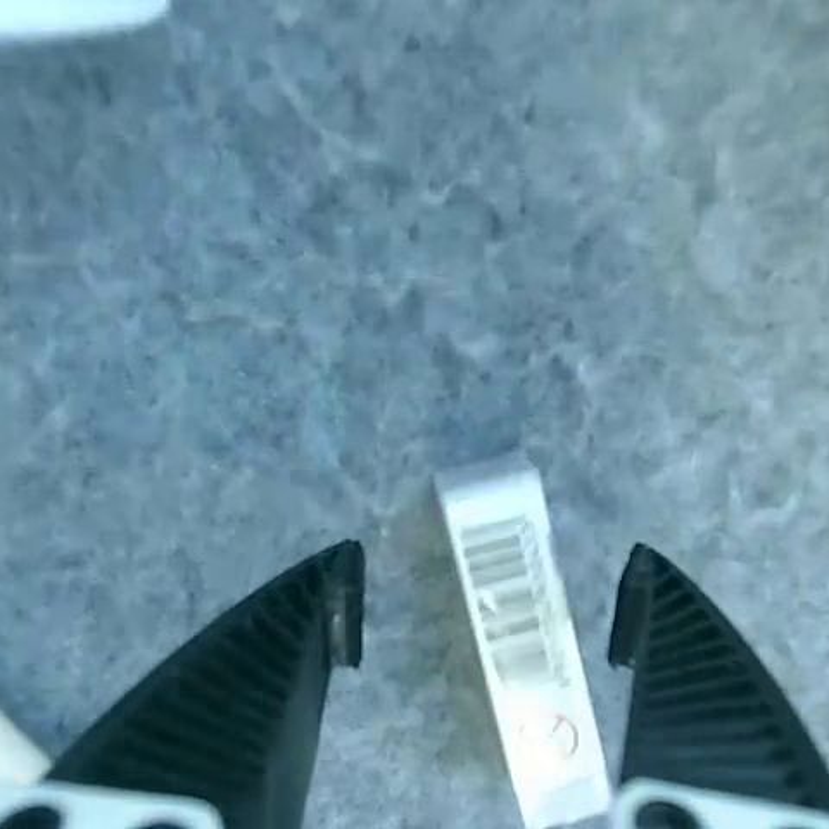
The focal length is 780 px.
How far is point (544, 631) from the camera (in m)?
0.122
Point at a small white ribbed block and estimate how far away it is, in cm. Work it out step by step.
Location: (513, 641)
Endpoints: (478, 654), (574, 632)
Apparent span = √((574 − 478)² + (654 − 632)²) = 98 px
Real span ≈ 1.6 cm
Distance = focal length × real span / apparent span = 780 × 1.6 / 98 = 12.7 cm
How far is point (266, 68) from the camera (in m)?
0.120
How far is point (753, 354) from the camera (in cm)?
13.1
